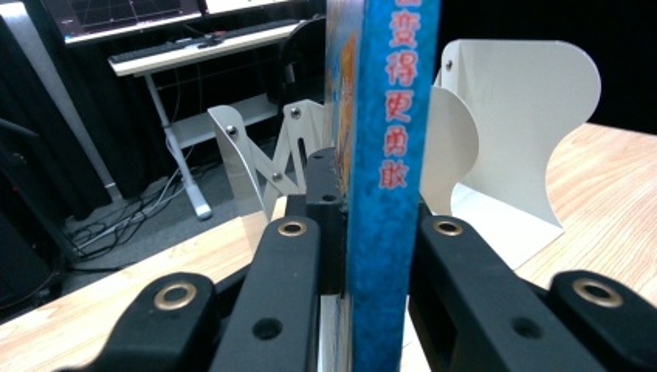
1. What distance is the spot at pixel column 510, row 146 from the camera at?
339 millimetres, roughly.
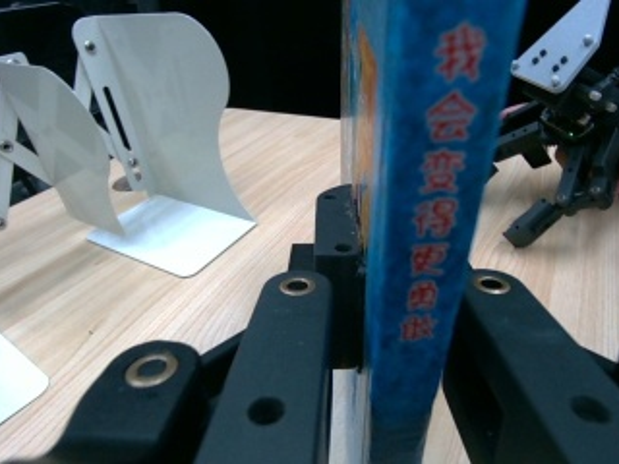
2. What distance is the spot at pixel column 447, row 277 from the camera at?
56 millimetres, roughly.
